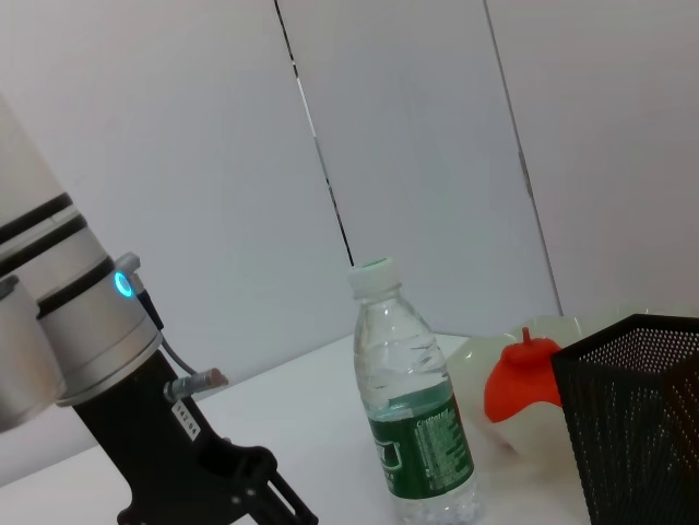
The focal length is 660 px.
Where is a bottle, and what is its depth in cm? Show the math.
Location: (415, 420)
Endpoints: (364, 408), (451, 384)
Span in pixels = sqrt((451 - 364)**2 + (408 - 384)**2) = 90 px
Real span ~ 5.8 cm
Depth = focal length * real span / span in pixels = 660 * 5.8 / 90 = 42.5 cm
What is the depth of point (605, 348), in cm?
38.3
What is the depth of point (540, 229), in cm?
66.9
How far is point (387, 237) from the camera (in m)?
0.916
